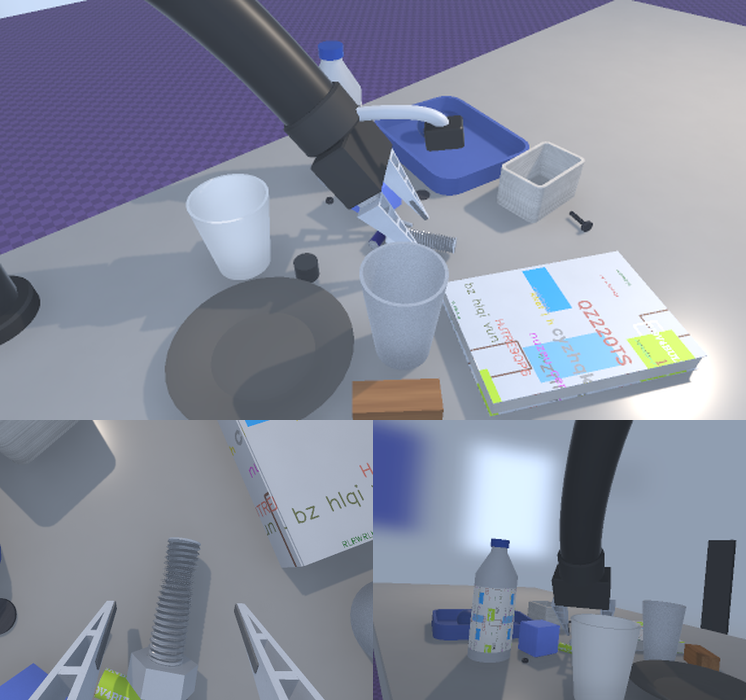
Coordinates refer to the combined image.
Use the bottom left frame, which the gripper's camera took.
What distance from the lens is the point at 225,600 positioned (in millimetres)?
142

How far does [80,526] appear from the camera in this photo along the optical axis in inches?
5.26

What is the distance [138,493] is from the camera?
0.140 meters

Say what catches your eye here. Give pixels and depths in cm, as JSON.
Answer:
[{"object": "book", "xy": [326, 434], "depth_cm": 13.5}, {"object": "bolt", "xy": [165, 656], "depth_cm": 11.4}]

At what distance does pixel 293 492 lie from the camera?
12.9cm

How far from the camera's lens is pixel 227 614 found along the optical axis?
0.142 m

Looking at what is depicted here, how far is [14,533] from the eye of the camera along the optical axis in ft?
0.420

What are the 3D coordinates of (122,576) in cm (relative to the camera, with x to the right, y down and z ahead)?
(-4.1, 1.0, 13.5)

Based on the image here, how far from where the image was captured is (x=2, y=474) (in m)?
0.129

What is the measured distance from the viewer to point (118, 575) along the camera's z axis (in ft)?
0.443
